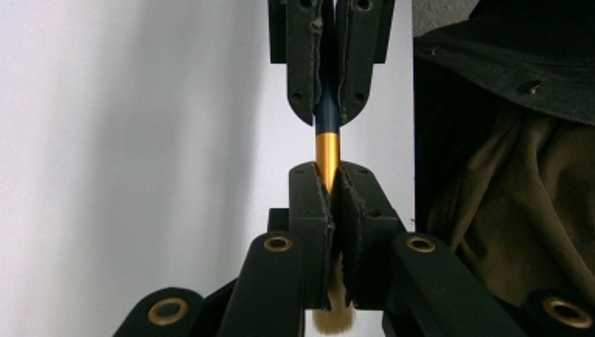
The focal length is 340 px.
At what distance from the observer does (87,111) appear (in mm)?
192

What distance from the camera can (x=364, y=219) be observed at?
0.252 feet

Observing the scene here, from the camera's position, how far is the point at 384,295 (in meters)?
0.08

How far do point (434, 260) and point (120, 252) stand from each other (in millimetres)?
175

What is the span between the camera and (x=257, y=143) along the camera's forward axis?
0.20 meters

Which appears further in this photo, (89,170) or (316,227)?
(89,170)

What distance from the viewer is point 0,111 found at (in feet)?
0.62

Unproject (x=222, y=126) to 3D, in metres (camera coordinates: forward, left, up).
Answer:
(0.199, 0.044, 0.025)

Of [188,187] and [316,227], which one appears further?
[188,187]

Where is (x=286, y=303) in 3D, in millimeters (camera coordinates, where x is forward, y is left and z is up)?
(56, 2, -23)

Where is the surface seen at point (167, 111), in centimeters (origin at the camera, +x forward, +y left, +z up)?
(19.7, 7.7, 3.4)

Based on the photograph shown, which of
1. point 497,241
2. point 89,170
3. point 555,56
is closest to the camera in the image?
point 89,170

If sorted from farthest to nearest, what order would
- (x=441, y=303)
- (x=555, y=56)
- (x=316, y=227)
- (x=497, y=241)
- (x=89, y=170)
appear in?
(x=555, y=56) → (x=497, y=241) → (x=89, y=170) → (x=316, y=227) → (x=441, y=303)

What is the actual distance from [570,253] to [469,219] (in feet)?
0.22

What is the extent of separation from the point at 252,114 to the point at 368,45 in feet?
0.43

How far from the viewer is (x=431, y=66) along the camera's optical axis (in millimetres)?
319

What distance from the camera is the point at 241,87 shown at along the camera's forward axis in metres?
0.20

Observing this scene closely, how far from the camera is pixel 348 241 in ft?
0.28

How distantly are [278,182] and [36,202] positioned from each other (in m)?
0.13

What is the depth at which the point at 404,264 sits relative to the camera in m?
0.06

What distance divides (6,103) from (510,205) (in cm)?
34.0

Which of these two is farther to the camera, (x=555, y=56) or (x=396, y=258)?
(x=555, y=56)

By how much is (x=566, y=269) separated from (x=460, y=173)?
9.9cm
